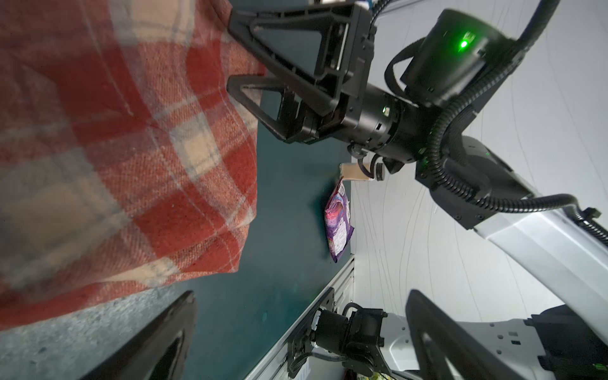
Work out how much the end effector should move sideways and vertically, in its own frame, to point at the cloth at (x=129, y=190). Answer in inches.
It's 4.0 inches to the left and 1.1 inches up in the gripper's frame.
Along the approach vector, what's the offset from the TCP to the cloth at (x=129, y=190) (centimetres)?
Roughly 5.1 centimetres ahead of the tips.
